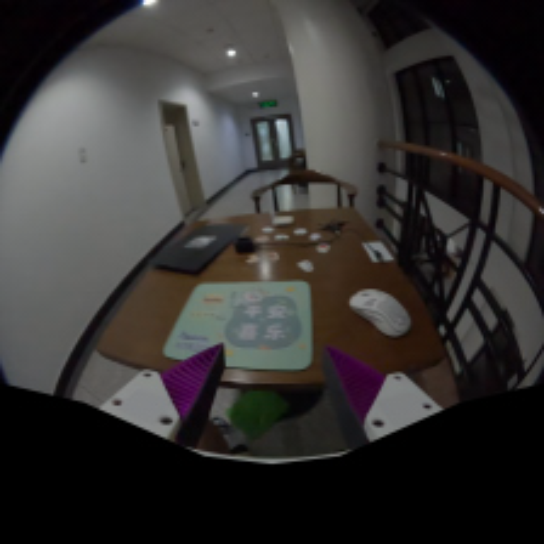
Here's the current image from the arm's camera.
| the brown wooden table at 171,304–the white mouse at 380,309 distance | 43.0 cm. |
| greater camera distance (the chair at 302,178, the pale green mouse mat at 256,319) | The chair. |
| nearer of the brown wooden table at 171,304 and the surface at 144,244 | The brown wooden table at 171,304. |
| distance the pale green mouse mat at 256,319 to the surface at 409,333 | 28.0 cm. |
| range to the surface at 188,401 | 8.2 cm. |
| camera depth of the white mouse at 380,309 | 31.5 cm. |
